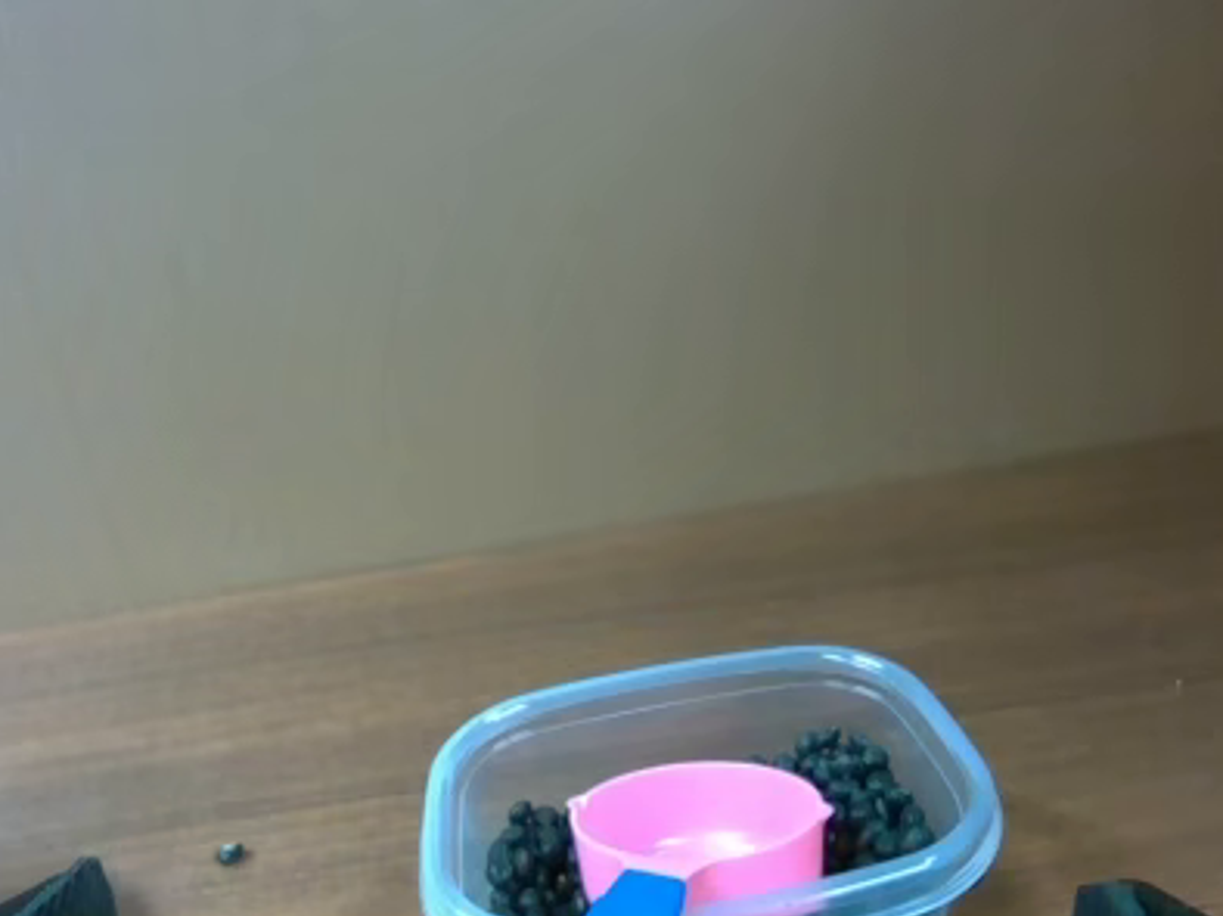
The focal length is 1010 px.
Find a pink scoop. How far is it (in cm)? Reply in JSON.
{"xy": [712, 824], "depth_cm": 30.4}
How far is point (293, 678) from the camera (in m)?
0.524
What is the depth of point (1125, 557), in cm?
52.5
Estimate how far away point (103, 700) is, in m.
0.525
